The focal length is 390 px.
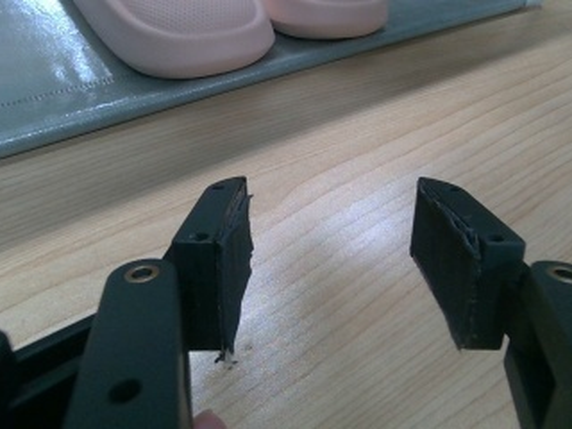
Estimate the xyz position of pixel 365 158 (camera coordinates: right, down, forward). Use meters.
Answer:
(0.042, -0.030, 0.202)

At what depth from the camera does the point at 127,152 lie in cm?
18.1

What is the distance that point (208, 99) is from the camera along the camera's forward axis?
20.8cm

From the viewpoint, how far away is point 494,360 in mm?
152

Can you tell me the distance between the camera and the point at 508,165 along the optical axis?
217 mm

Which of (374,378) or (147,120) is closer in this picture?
(374,378)

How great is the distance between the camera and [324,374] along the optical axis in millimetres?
140

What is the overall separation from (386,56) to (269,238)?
0.165m

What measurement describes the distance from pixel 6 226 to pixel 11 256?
1.4 centimetres

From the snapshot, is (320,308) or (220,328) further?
(320,308)

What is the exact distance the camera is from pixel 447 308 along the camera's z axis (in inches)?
3.56

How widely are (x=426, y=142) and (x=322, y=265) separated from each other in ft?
0.341

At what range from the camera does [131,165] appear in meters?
0.178

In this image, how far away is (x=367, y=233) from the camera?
177mm

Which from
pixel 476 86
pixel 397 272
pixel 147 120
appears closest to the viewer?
pixel 397 272

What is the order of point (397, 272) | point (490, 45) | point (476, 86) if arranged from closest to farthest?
point (397, 272), point (476, 86), point (490, 45)

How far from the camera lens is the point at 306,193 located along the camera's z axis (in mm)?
184

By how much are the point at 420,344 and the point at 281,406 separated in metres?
0.060

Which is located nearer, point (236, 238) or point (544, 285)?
point (544, 285)

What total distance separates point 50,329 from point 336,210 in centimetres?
12.1

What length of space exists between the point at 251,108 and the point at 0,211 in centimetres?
12.1

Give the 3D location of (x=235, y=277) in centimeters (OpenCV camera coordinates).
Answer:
(-1.2, 1.5, 9.2)

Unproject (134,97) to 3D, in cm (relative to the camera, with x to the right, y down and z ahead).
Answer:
(-7.4, -5.7, 19.3)
